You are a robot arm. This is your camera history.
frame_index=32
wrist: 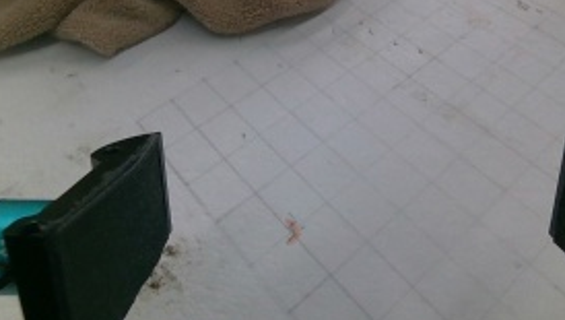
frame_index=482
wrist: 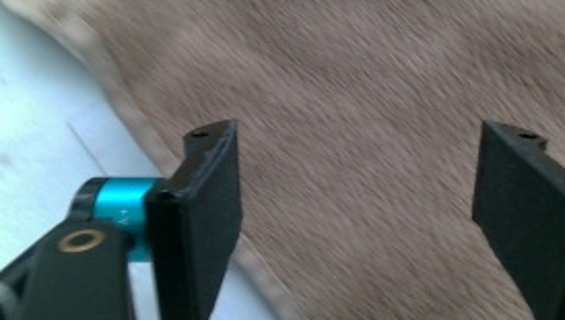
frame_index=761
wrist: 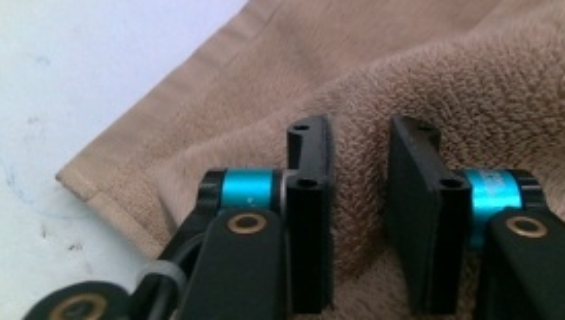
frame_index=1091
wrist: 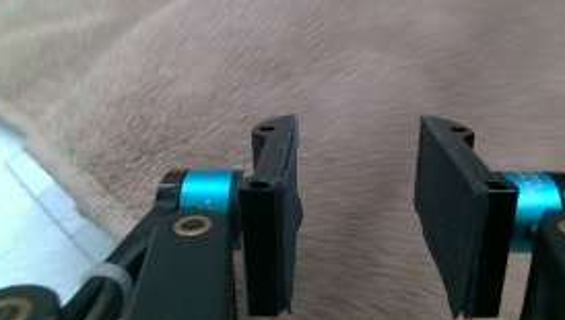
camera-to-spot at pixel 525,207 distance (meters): 0.075
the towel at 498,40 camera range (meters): 0.186
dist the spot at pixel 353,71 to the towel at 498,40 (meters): 0.066
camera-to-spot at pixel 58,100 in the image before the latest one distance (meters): 0.208
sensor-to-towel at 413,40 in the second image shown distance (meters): 0.182
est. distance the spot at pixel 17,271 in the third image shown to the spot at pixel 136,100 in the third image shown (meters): 0.081
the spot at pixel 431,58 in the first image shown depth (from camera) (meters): 0.229
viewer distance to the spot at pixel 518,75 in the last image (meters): 0.177
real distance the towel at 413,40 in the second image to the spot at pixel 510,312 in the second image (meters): 0.109
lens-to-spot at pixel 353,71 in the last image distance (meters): 0.185
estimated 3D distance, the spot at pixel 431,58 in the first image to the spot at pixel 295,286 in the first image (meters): 0.137
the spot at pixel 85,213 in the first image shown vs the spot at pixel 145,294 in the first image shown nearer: spot at pixel 85,213 in the first image shown
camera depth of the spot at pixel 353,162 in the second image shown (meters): 0.169
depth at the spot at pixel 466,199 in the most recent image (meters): 0.076
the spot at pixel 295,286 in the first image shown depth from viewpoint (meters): 0.171
